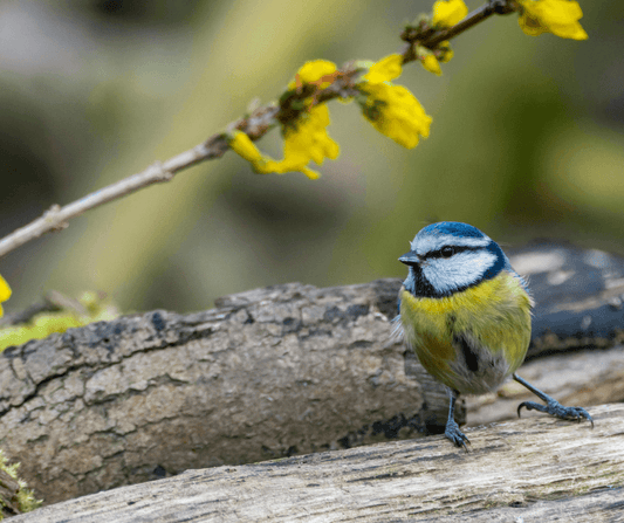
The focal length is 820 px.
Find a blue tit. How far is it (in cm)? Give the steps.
Position in the image: (468, 317)
Edge pixels: (429, 226), (518, 413)
Span in the image = √((518 − 429)² + (413 − 226)²) = 207 px
Actual span ≈ 7.6 cm
Distance = focal length × actual span ÷ span in the image = 820 × 7.6 ÷ 207 = 30.1 cm
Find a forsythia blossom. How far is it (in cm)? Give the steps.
Position in the image: (299, 132)
Edge pixels: (265, 173), (335, 64)
Span in the image = √((335 − 265)² + (173 − 64)²) = 130 px
Actual span ≈ 4.4 cm
Distance = focal length × actual span ÷ span in the image = 820 × 4.4 ÷ 130 = 27.8 cm
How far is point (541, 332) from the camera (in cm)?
37.3
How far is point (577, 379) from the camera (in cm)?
36.8
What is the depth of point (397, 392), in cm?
32.9
